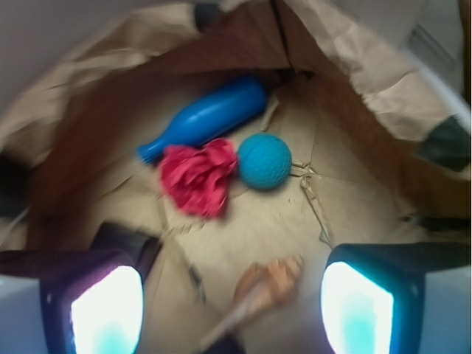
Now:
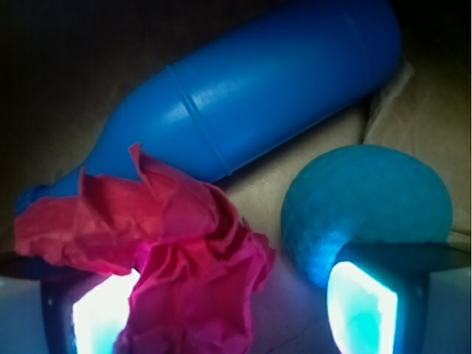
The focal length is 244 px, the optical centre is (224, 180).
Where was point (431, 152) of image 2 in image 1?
[286, 134]
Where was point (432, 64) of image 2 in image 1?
[296, 101]
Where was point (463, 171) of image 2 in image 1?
[298, 141]
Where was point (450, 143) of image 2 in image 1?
[295, 131]
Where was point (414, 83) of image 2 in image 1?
[285, 109]
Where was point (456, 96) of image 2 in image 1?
[303, 114]
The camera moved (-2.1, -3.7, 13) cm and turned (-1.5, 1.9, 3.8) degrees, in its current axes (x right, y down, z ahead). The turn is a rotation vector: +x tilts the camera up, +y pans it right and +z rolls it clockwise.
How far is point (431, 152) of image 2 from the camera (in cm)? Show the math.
In image 1: (286, 134)
Lens distortion: too large to triangulate
Depth by eye ≈ 6.8 cm
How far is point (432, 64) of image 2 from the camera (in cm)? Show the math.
In image 1: (296, 101)
Lens distortion: too large to triangulate
Depth by eye ≈ 7.3 cm
